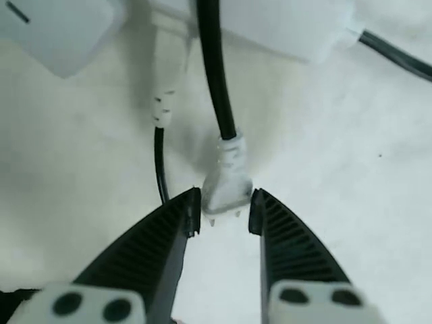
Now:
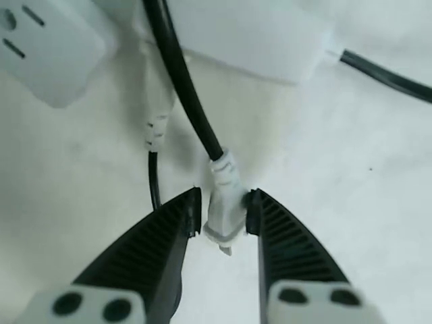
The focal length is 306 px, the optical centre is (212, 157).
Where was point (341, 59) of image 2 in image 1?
[360, 39]
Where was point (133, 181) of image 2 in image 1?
[137, 158]
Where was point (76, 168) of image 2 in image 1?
[79, 143]
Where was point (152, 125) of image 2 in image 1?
[160, 100]
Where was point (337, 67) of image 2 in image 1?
[356, 48]
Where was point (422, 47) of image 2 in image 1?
out of view
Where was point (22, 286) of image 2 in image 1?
[23, 259]
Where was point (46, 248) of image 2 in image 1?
[48, 222]
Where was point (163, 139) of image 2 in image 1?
[170, 116]
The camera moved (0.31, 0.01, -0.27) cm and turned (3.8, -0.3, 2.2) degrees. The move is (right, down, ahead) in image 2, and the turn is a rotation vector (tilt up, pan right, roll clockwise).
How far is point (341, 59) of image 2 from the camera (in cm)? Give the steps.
Match in image 1: (360, 39)
Lens distortion: small
Without the rotation = (360, 39) rotated by (-3.8, 0.3, -2.2) degrees = (354, 56)
Shift in x = 354 − 341 = 13 px
Pixels from centre = 354 − 212 = 142 px
Depth = (focal length × move right − pixels from centre × move ahead) / shift = (306 × 0.31 − 142 × (-0.27)) / 13 = (94.86 − (-38.34)) / 13 = 133.2 / 13 = 10.2 cm
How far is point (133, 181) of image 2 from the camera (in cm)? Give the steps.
Match in image 1: (137, 158)
Lens distortion: small
Without the rotation = (137, 158) rotated by (-3.8, 0.3, -2.2) degrees = (139, 181)
Shift in x = 139 − 133 = 6 px, too small to triangulate
Depth by eye ≈ 13.5 cm
